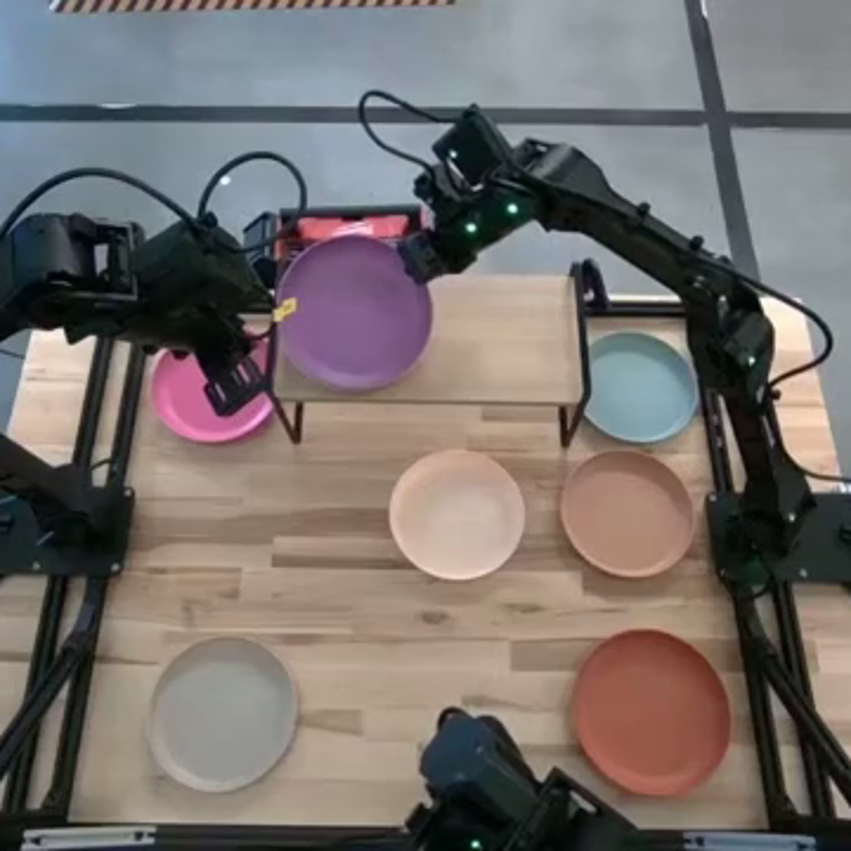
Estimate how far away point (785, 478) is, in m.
0.90
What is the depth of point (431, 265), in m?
0.85
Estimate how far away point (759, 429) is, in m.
0.83
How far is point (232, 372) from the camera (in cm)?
68.3
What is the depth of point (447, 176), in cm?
88.4
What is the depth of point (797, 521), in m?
0.95
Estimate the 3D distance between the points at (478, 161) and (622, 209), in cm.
16.0
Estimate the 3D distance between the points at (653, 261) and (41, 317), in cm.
55.0
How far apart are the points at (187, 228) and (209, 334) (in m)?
0.15
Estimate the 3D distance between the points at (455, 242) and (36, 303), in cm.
48.5
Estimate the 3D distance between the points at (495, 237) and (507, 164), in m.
0.09
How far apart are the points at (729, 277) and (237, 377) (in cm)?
47.8
